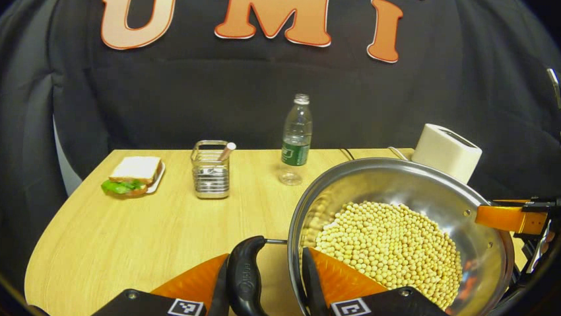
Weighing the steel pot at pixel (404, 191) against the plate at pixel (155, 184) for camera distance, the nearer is the steel pot.
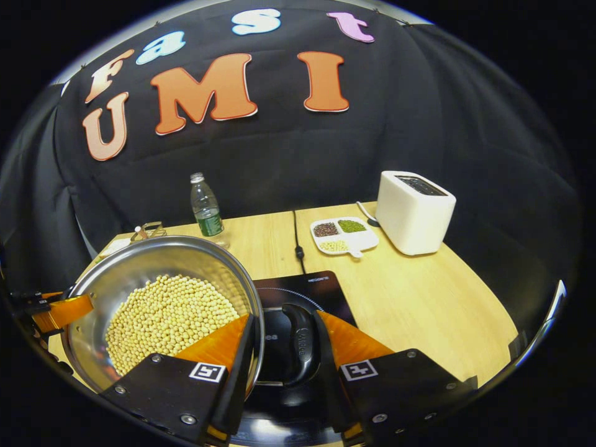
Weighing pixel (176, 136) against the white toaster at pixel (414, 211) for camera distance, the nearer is the white toaster at pixel (414, 211).
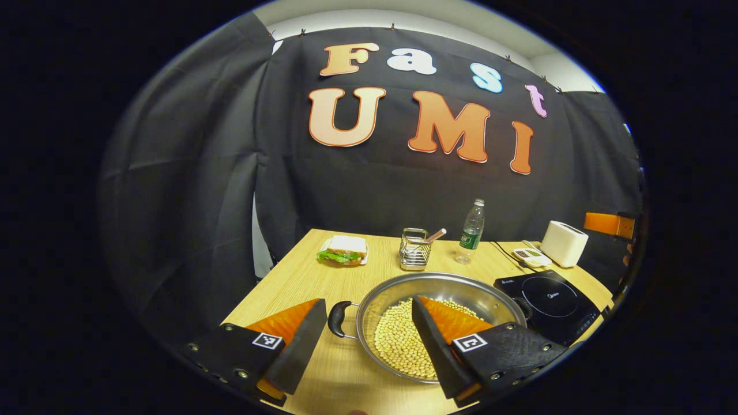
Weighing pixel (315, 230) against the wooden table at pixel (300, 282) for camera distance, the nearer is the wooden table at pixel (300, 282).
